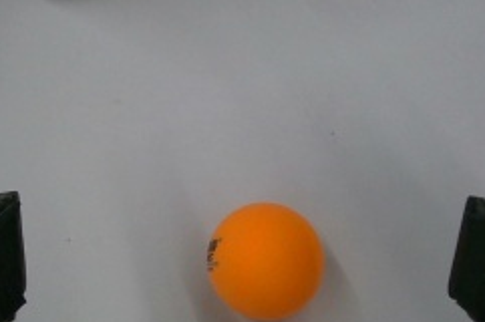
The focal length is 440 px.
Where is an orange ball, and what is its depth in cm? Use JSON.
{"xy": [266, 250], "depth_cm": 13.7}
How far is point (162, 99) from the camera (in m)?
0.213
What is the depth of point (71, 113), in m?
0.214
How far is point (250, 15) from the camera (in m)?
0.236
